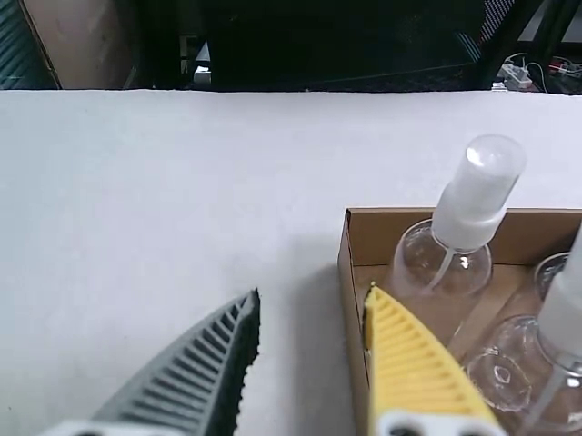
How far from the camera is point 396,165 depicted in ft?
1.206

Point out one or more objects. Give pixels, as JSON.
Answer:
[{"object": "bottles", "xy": [435, 269]}]

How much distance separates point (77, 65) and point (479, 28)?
1.031 m

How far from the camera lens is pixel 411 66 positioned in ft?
2.124

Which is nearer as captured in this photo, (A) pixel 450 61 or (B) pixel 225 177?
(B) pixel 225 177

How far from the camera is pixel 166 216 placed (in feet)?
1.049

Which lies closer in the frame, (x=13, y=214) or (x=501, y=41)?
(x=13, y=214)

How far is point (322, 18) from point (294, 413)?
52.1 cm

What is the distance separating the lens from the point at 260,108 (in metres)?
0.429

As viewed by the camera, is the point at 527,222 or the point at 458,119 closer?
the point at 527,222

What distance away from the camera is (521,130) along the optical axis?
40.7 cm

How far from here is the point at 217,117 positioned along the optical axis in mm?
416

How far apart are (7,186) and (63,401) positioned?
0.207 meters

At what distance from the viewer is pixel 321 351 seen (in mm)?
247

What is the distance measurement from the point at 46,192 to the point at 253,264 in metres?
0.189

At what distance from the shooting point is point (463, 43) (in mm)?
623

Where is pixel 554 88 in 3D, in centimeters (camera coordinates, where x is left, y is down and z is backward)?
(-113.8, -57.0, -178.3)

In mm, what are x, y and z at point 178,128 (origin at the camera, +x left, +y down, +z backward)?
(111, -89, -402)
